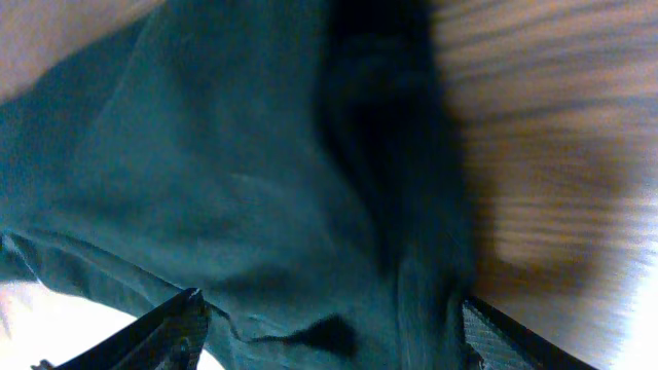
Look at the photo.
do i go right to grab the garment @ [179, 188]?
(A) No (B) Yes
(A)
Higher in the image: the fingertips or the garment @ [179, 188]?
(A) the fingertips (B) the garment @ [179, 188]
(B)
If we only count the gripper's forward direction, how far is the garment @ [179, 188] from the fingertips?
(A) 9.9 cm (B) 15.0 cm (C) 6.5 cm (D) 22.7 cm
(C)
